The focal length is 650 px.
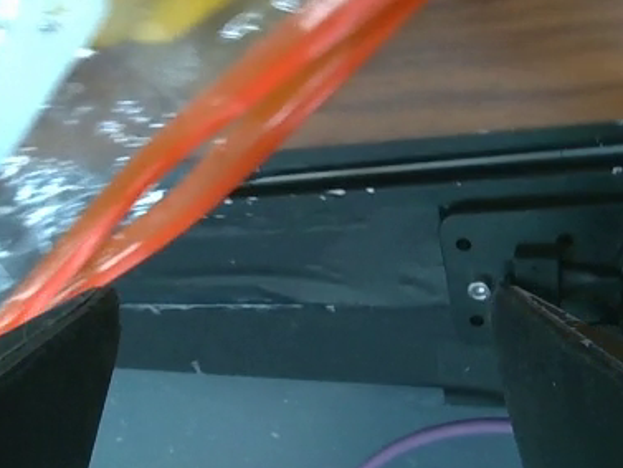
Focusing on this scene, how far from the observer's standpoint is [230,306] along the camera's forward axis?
13.72 inches

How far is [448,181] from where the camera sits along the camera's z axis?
27.1 cm

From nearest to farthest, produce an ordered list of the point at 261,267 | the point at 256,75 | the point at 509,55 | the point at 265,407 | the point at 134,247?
the point at 256,75
the point at 134,247
the point at 509,55
the point at 261,267
the point at 265,407

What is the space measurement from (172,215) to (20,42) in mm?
64

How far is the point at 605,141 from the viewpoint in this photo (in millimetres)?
242

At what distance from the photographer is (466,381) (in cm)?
32.0

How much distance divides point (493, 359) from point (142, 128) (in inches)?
7.92

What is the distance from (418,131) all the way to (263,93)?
12.5 centimetres

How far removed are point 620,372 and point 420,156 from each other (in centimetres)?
18.6

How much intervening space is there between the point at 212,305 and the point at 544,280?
0.174 metres

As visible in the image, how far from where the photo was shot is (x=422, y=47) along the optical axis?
245mm

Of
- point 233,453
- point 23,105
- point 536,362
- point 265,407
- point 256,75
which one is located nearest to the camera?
point 536,362

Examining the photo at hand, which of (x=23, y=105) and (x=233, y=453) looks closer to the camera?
(x=23, y=105)

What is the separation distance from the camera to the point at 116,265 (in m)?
0.214

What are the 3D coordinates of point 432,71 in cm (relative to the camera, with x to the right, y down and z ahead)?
(4.6, -6.2, 24.9)

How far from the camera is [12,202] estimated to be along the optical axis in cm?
20.3

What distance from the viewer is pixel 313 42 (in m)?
0.138

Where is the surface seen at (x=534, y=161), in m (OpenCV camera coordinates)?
(0.088, -0.029, 0.255)

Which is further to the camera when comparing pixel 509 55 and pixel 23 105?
pixel 509 55

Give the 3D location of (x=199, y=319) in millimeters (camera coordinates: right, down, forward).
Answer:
(-62, 47, 361)

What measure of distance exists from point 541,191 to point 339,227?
0.296ft

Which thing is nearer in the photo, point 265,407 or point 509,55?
point 509,55

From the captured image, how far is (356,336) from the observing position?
0.329m
